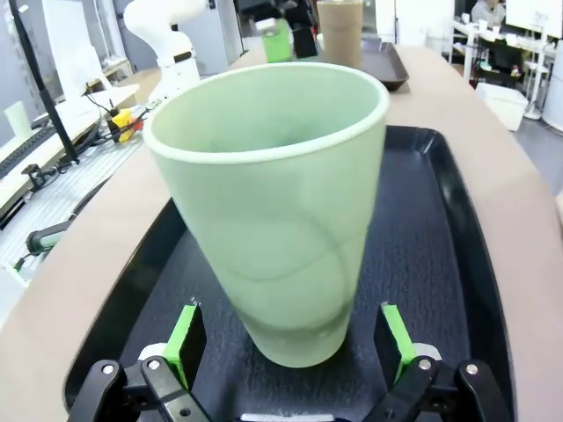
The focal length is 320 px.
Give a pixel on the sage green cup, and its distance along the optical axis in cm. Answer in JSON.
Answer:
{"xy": [269, 211], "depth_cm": 8.7}

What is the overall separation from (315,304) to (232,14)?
4.35 meters

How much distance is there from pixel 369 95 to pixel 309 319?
97 millimetres

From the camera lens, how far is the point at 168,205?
0.29 meters

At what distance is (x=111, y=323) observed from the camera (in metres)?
0.21

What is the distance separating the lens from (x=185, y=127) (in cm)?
12.7

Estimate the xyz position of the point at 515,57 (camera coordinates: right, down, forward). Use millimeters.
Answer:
(2040, -1434, 2043)

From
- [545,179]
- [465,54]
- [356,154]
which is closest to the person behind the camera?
[356,154]

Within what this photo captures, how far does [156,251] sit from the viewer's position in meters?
0.27

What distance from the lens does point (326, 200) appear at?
0.09 metres

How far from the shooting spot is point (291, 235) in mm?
94

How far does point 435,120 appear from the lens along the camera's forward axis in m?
0.44

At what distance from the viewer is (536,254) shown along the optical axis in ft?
0.76

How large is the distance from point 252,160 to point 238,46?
444.0 cm

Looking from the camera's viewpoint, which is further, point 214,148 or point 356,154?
point 214,148

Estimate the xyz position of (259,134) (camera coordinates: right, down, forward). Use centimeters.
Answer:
(-1.3, -4.1, 15.2)

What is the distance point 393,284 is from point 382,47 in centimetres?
80.0

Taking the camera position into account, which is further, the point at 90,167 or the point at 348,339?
the point at 90,167
